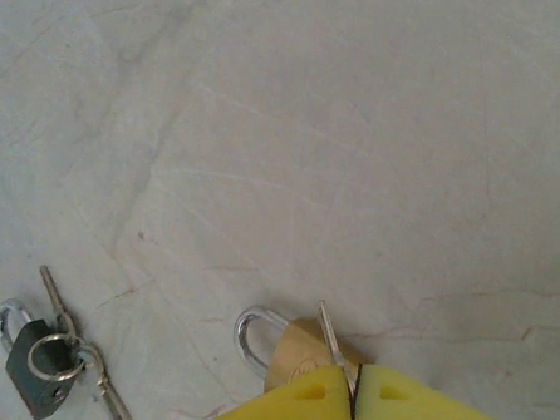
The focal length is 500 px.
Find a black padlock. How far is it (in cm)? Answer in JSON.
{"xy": [43, 370], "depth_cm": 19.5}
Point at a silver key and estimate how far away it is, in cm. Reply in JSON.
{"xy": [121, 419], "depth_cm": 18.8}
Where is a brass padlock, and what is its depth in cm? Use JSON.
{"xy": [300, 351], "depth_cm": 12.9}
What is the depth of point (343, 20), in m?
0.127
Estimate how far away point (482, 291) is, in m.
0.114
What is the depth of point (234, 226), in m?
0.152
